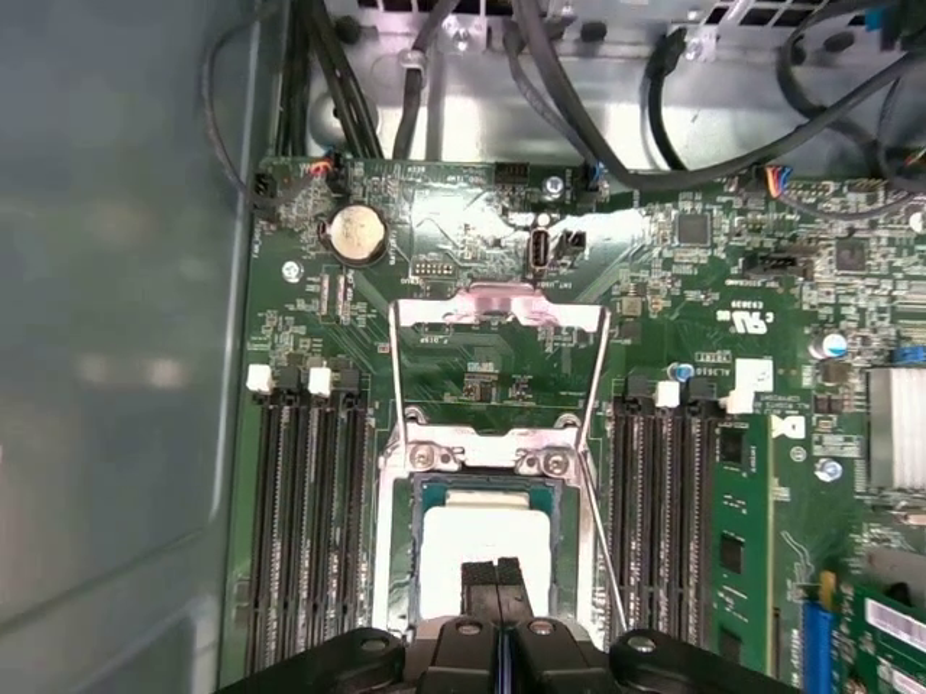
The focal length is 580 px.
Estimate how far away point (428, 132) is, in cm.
23.1
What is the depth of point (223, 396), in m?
0.20
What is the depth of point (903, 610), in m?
0.16
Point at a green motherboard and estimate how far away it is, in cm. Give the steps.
Position in the image: (725, 324)
Endpoints: (240, 421), (866, 431)
Apparent size = √((866 − 240)² + (431 − 421)²) = 626 px
Actual size ≈ 22.4 cm
Depth = focal length × actual size ÷ apparent size = 580 × 22.4 ÷ 626 = 20.8 cm
